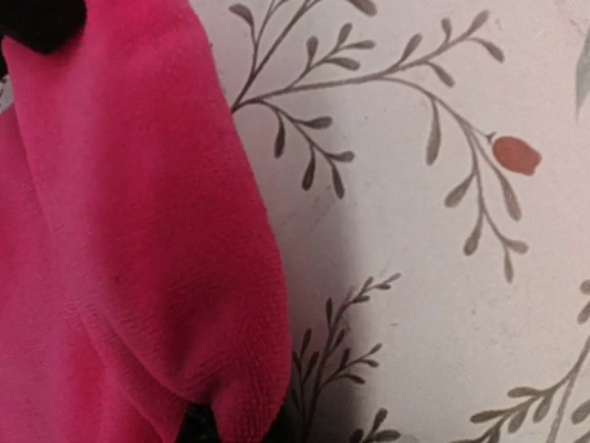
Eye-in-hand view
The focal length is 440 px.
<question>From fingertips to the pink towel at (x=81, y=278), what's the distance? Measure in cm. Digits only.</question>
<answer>4.7</answer>
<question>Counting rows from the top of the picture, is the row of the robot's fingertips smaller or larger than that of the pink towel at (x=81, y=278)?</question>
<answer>larger</answer>
